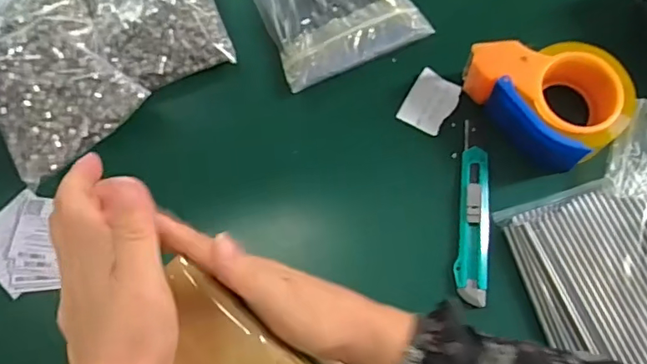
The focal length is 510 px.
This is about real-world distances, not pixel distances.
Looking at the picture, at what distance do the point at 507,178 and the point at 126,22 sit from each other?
41.4 cm

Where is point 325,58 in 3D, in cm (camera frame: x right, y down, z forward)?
(0.4, -12.3, 52.9)

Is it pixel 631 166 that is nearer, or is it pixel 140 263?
pixel 140 263

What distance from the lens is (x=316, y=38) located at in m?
0.533

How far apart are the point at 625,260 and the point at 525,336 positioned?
0.108 m

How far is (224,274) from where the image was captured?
10.52 inches

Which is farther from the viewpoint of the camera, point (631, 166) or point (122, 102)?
point (122, 102)

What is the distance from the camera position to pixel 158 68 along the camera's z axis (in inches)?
21.43

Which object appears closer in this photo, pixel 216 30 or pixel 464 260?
pixel 464 260

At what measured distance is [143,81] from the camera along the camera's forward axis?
0.545m

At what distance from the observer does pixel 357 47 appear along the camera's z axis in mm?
528

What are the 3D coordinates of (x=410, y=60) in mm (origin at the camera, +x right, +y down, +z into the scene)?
(91, -124, 532)

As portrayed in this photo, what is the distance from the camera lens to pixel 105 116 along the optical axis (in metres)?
0.523

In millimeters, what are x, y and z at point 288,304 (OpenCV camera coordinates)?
(-18, 66, 273)

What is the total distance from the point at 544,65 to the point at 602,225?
0.152m

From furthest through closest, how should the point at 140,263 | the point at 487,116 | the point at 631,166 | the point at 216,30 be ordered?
the point at 216,30 → the point at 487,116 → the point at 631,166 → the point at 140,263

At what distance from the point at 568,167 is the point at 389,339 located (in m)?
0.279

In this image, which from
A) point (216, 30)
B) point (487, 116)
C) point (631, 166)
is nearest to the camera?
point (631, 166)

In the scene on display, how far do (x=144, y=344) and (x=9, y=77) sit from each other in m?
0.407

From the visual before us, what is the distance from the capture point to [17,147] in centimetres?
52.9

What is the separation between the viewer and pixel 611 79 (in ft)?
1.476

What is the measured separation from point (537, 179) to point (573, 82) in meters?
0.100

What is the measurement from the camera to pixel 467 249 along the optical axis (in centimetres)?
45.8
